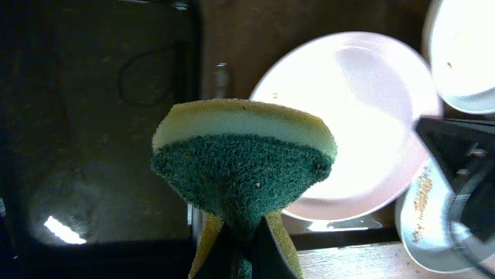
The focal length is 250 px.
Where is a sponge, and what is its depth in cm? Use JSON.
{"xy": [244, 151], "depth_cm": 7.7}
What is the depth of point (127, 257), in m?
0.269
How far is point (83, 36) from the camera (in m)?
0.196
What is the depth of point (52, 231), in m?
0.245
